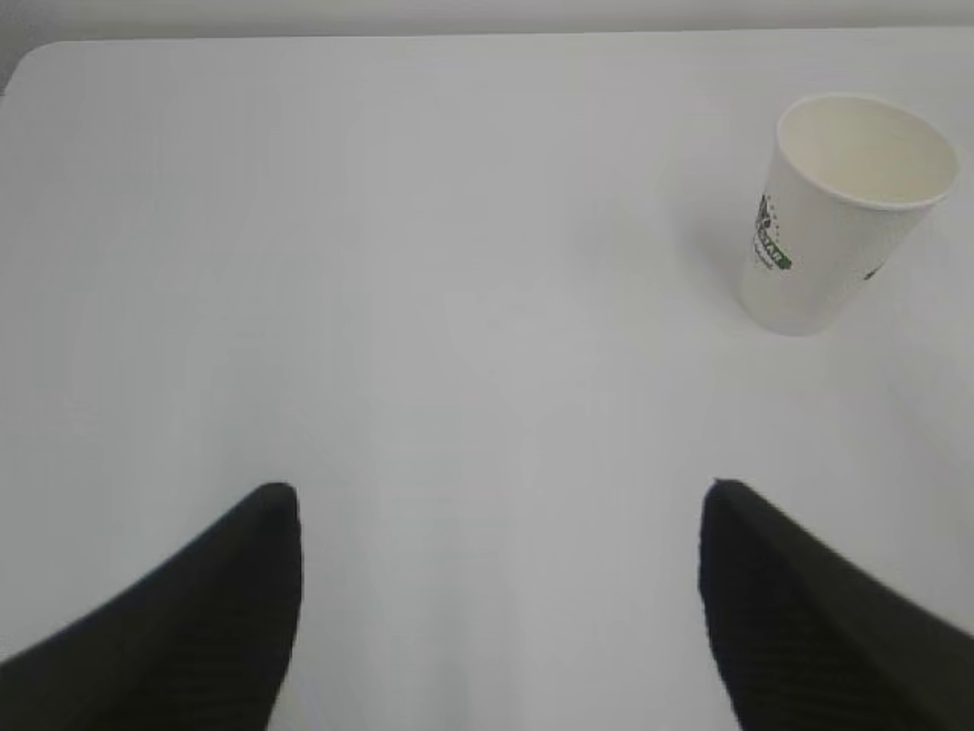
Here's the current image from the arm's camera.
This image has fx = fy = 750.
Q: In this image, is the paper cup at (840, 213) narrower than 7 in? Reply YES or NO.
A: YES
